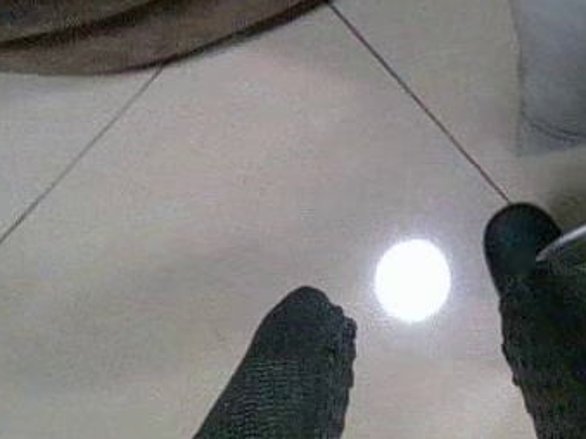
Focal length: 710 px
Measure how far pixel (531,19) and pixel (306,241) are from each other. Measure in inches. Approx. 11 in
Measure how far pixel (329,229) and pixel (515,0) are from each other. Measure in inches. Approx. 11 in
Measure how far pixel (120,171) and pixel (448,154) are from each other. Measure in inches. Approx. 12 in
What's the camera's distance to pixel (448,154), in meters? Approx. 0.60 m
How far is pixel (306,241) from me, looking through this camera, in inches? Approx. 25 in
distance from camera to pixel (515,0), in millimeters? Approx. 415 mm
